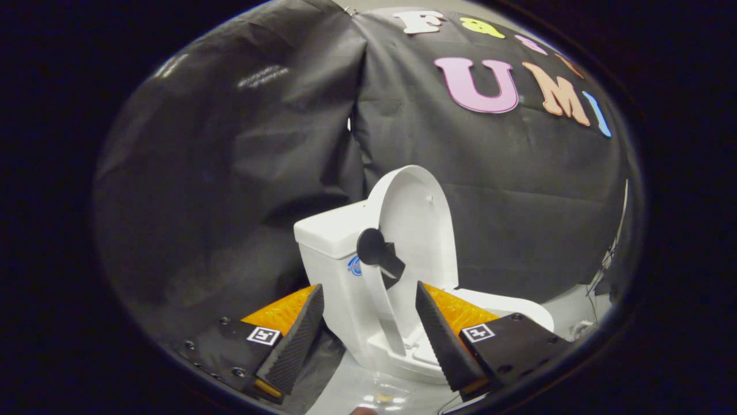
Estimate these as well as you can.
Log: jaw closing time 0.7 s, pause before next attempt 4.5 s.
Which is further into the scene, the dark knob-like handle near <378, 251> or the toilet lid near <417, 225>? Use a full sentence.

Between the dark knob-like handle near <378, 251> and the toilet lid near <417, 225>, the object deeper in the scene is the toilet lid.

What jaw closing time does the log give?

The log gives a jaw closing time of 0.7 s.

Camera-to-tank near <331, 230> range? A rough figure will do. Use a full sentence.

The tank near <331, 230> has a depth from the camera of 258 mm.

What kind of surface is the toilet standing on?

It is standing on a pale, shiny floor.

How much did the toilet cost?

I can't tell from the photo.

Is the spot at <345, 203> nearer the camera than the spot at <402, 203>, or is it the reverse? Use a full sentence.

Of the spot at <345, 203> and the spot at <402, 203>, nearest the camera position is the spot at <402, 203>.

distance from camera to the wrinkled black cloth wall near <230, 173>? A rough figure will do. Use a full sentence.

Looking through the camera, the wrinkled black cloth wall near <230, 173> is about 281 mm away.

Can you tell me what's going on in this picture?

A gripper with two black and orange jaws is pointed at a white toilet whose lid is raised. Behind it hangs a wrinkled black sheet with colorful letters attached near the top. The view is rounded, with dark edges like a fisheye lens.

